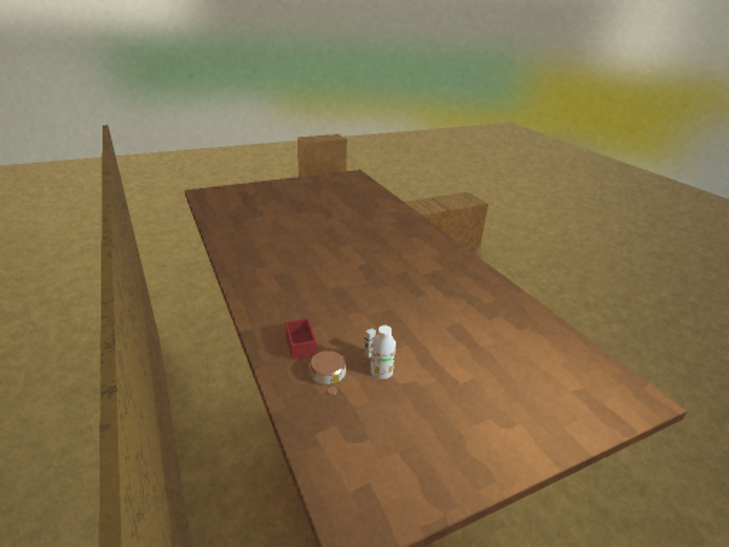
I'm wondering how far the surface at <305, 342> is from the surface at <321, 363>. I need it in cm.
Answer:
8 cm
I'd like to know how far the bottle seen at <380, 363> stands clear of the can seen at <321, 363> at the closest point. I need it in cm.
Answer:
6 cm
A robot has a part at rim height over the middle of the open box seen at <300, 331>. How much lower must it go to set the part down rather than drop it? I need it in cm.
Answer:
4 cm
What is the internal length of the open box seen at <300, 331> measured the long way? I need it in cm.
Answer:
9 cm
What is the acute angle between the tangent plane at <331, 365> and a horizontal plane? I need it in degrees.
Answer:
2 deg
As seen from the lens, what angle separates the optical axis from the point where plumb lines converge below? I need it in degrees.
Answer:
59 deg
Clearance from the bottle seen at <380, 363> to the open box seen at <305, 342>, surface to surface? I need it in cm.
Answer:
14 cm
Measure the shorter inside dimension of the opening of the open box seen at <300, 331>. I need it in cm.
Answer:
5 cm
